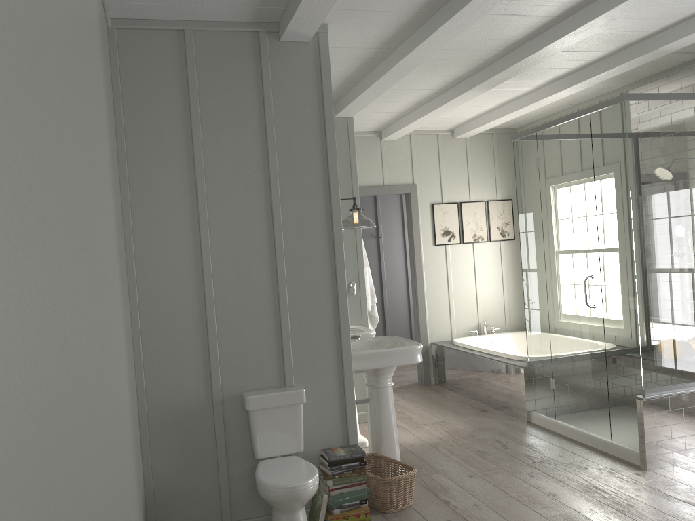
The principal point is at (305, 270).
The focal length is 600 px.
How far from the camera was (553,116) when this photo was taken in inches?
244

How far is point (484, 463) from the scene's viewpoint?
408 cm

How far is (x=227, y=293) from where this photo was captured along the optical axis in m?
3.23

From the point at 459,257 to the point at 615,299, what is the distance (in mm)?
2730

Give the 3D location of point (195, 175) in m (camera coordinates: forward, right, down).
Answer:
(3.19, -0.59, -0.50)

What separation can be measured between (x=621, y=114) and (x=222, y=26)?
2.52 metres

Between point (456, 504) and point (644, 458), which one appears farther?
point (644, 458)

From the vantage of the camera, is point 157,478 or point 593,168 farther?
point 593,168

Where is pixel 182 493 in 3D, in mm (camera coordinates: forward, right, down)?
(3173, -653, 1183)

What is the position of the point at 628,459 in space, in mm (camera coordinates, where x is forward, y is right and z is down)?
(3928, 2111, 1243)

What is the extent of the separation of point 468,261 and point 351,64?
128 inches

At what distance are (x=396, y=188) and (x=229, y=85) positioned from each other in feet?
11.5

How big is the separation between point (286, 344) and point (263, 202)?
79 centimetres

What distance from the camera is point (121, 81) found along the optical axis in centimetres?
310

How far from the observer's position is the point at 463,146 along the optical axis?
21.8ft

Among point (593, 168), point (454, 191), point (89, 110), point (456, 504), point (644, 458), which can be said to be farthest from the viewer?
point (454, 191)

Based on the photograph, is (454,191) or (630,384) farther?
(454,191)

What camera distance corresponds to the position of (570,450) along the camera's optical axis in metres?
4.20

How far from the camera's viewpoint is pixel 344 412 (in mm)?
3394

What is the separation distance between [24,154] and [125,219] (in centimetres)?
248

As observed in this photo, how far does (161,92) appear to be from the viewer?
124 inches

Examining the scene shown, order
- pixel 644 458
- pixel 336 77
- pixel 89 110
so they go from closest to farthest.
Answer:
pixel 89 110 < pixel 644 458 < pixel 336 77

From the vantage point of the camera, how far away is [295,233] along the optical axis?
10.9ft
